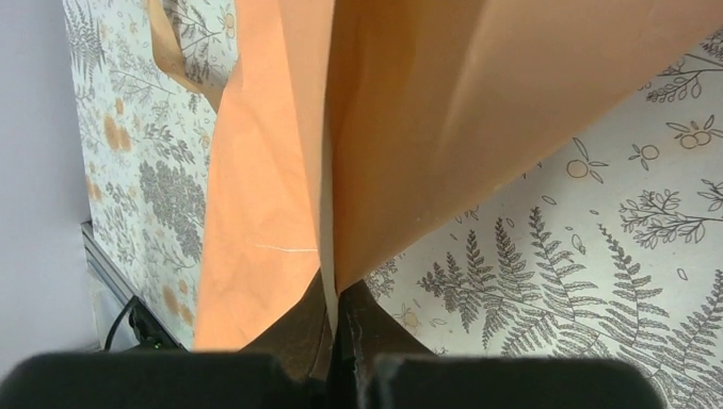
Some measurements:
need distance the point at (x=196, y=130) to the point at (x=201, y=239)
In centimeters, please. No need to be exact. I get 11 centimeters.
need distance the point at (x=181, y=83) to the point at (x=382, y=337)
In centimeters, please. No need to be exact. I get 38 centimeters.
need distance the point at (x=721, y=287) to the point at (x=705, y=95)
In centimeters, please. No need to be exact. I get 7 centimeters.
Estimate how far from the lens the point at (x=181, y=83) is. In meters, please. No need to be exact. It's about 0.40 meters away.
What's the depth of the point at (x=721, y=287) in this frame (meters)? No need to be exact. Somewhere near 0.18 meters.
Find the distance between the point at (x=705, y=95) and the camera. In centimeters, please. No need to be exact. 17 centimeters.
